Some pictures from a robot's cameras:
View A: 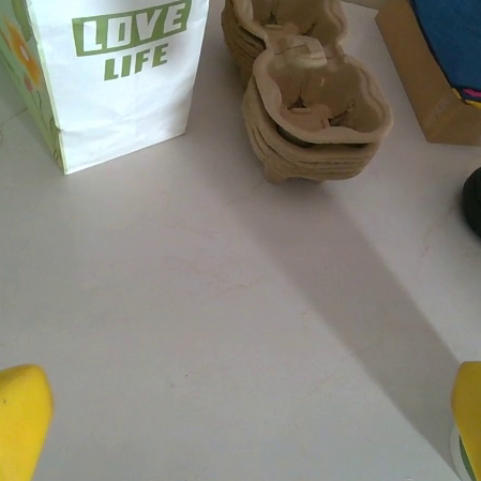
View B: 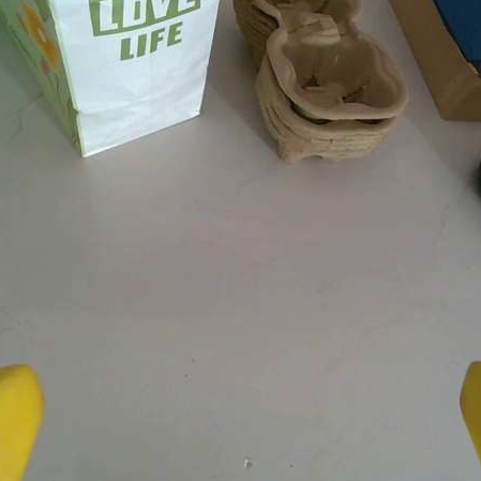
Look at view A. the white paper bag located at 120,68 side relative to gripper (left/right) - Left.
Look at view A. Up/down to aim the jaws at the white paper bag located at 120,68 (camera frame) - Up.
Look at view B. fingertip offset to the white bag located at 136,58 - Left by 7.2 cm / up by 5.4 cm / forward by 22.2 cm.
